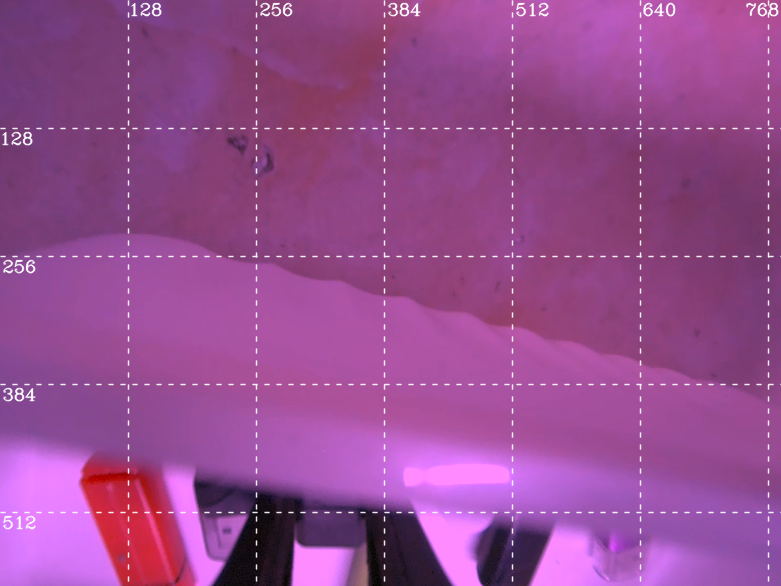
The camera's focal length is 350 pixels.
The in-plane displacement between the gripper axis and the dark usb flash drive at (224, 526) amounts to 3.3 centimeters left and 1.2 centimeters down.
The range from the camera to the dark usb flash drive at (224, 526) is 9.5 centimeters.
